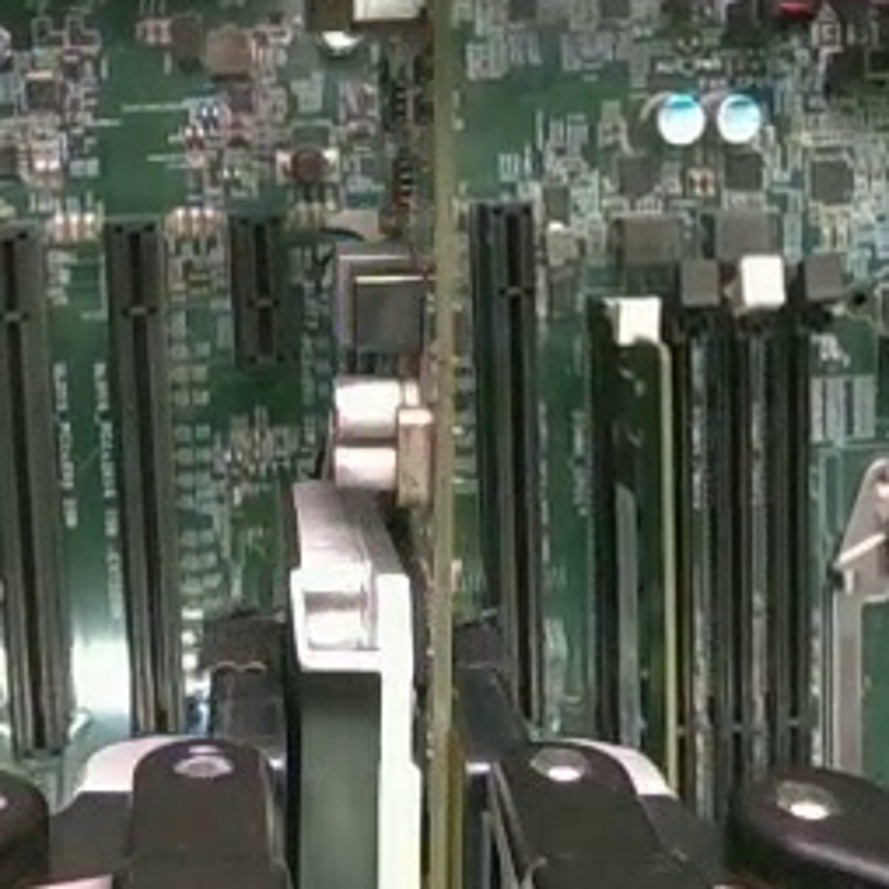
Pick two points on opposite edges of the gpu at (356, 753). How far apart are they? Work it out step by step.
Real span: about 1.1 cm
Opposite edges: (296, 755), (415, 752)
Apparent span = sqrt((415 - 296)^2 + (755 - 752)^2) = 119 px
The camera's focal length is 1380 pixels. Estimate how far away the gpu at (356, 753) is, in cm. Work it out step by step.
Depth = focal length * real span / apparent span = 1380 * 1.1 / 119 = 12.8 cm
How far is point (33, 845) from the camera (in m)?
0.10
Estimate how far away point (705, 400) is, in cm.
23.6
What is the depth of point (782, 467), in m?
0.23
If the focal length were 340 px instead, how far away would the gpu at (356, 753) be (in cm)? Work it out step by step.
Depth = focal length * real span / apparent span = 340 * 1.1 / 119 = 3.1 cm
